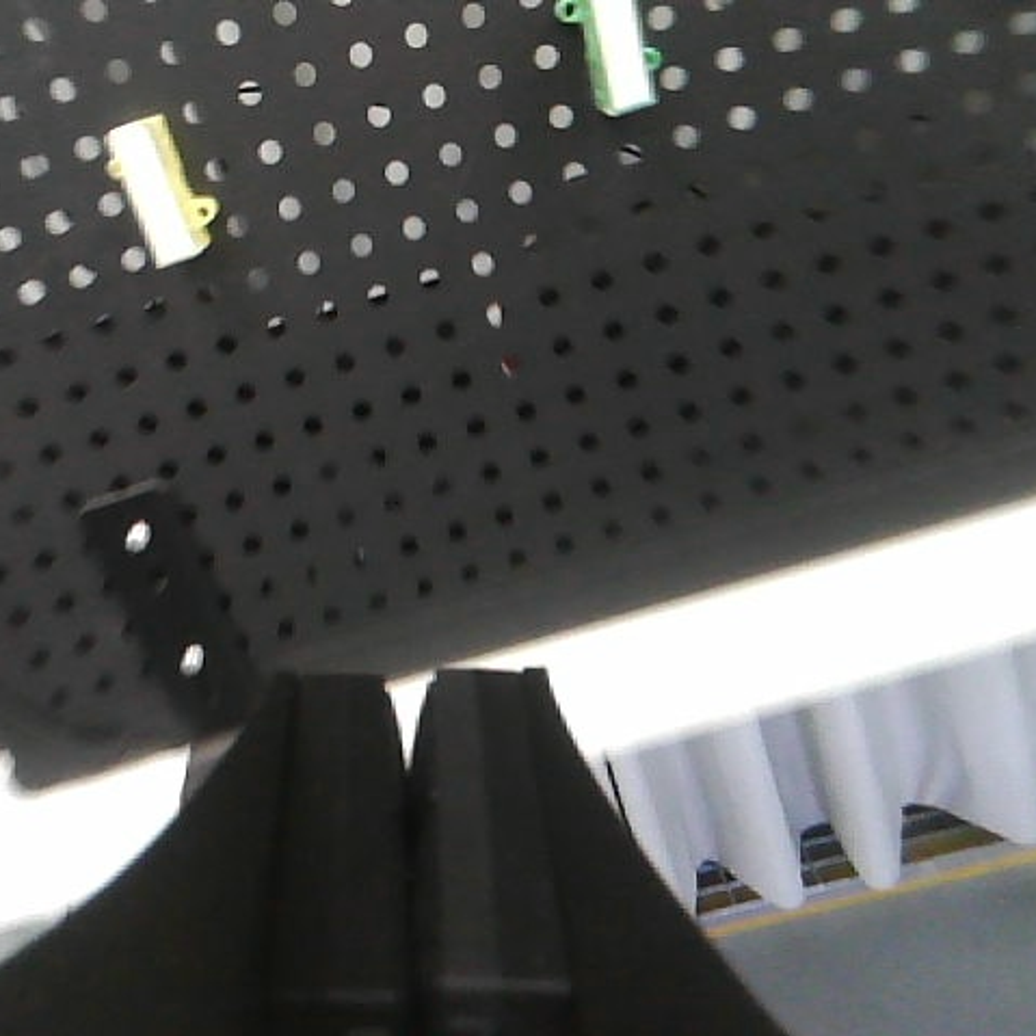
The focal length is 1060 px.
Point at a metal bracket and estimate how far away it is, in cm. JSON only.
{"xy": [145, 552], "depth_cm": 33.6}
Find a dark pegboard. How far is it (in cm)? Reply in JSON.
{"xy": [511, 362], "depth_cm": 32.1}
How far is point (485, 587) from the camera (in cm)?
34.5
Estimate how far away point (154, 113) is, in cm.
29.2
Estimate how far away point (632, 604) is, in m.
0.350
